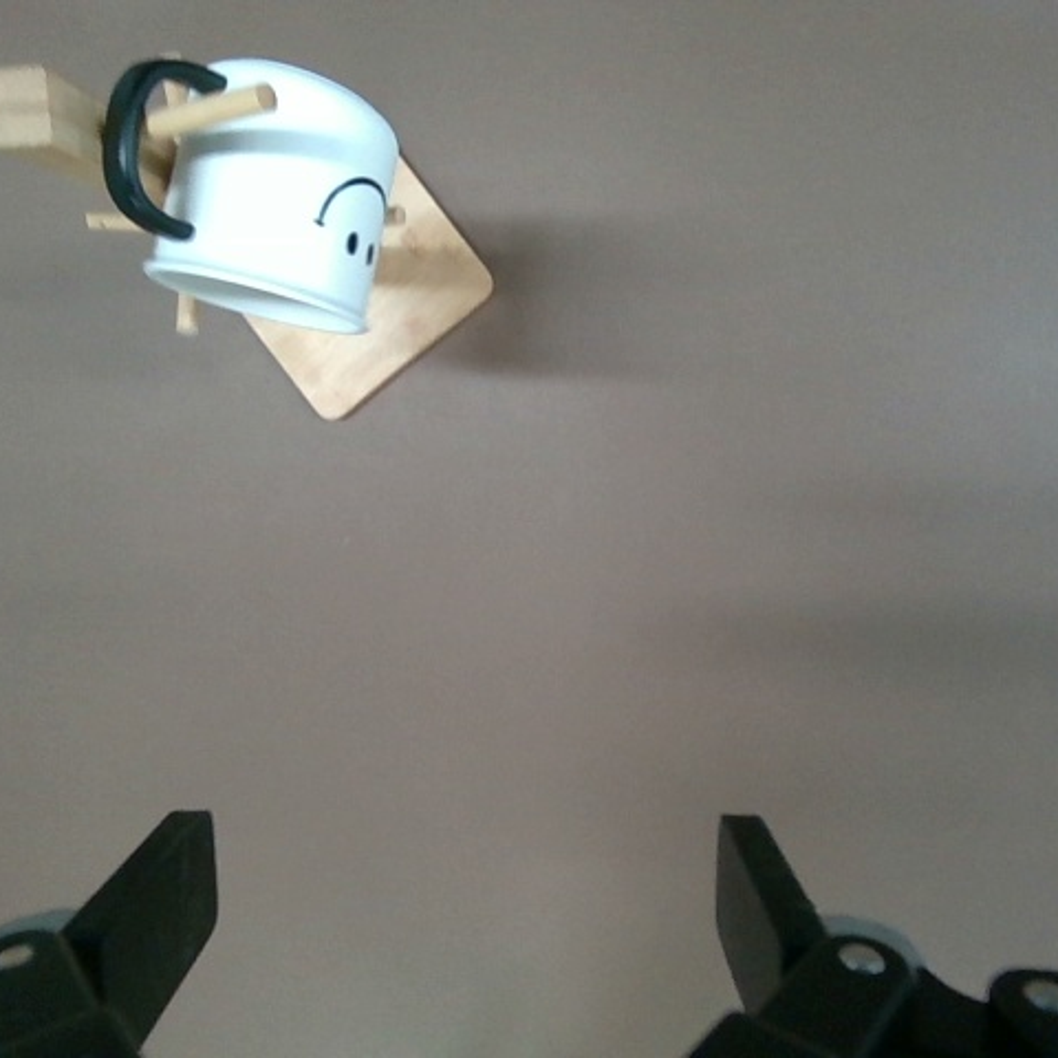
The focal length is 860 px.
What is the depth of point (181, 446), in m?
0.658
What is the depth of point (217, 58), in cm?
61.2
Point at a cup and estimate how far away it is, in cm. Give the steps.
Position in the image: (272, 221)
Edges: (104, 158), (383, 212)
Span in pixels = √((383 − 104)² + (212 − 158)²) = 284 px
Actual span ≈ 10.7 cm
Distance = focal length × actual span ÷ span in pixels = 860 × 10.7 ÷ 284 = 32.4 cm
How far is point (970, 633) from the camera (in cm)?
59.5
